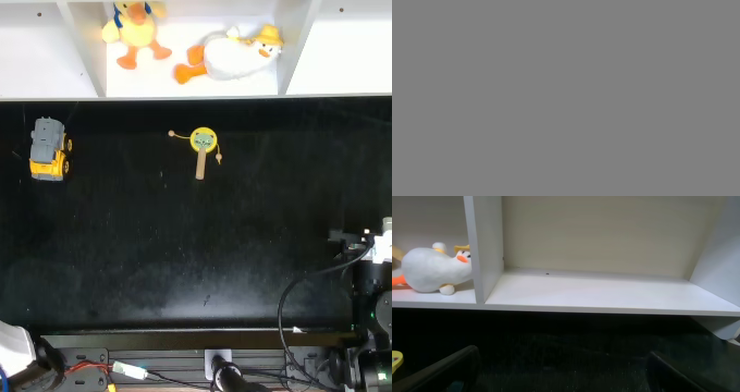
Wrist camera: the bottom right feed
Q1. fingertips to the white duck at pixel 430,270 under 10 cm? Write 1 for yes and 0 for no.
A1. 0

